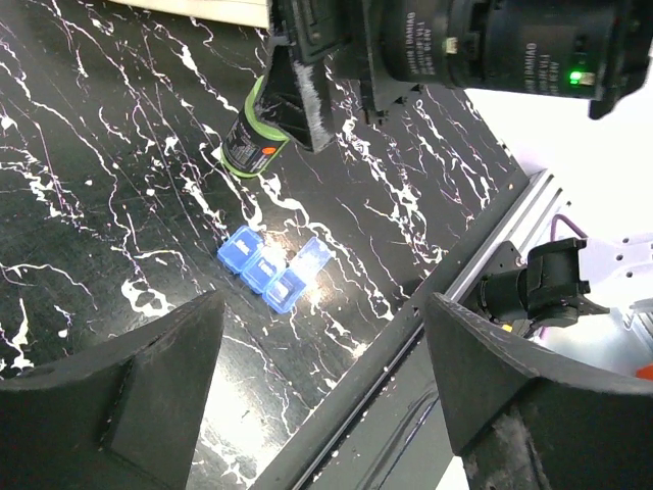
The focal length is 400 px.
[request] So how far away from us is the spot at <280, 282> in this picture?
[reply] 37.4 centimeters
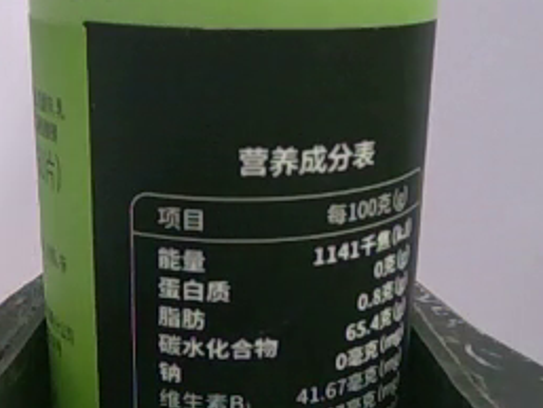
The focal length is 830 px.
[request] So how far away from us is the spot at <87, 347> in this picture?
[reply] 9.7 centimeters
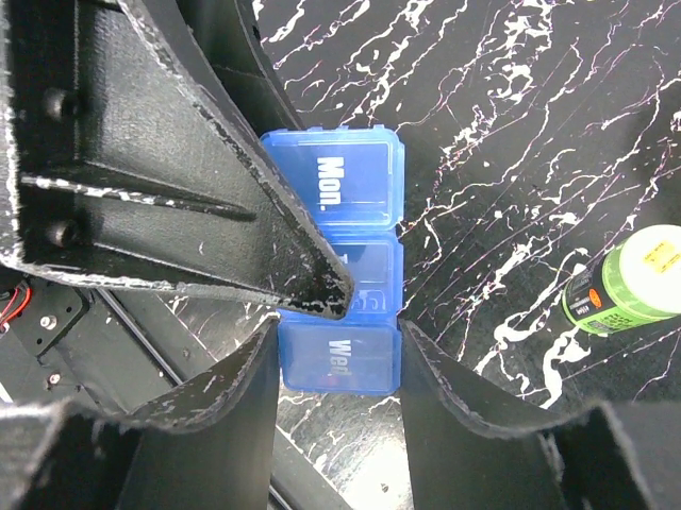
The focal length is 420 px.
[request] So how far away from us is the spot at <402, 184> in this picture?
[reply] 11.7 centimeters
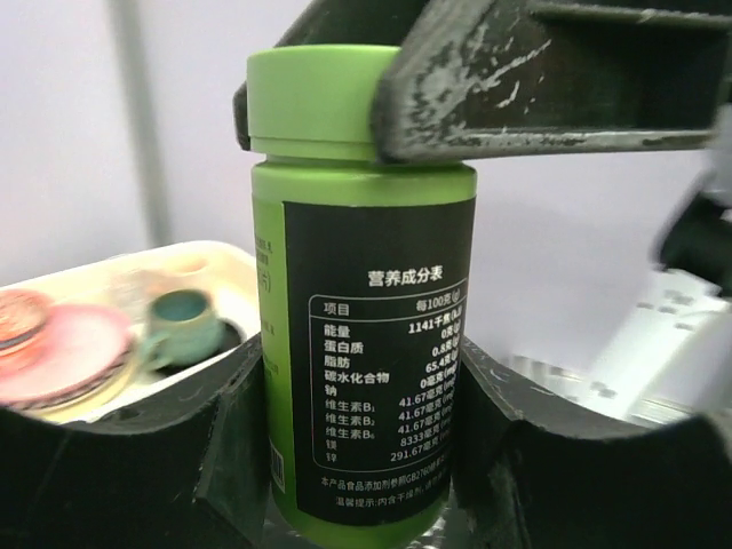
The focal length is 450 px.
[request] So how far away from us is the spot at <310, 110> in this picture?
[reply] 7.8 centimeters
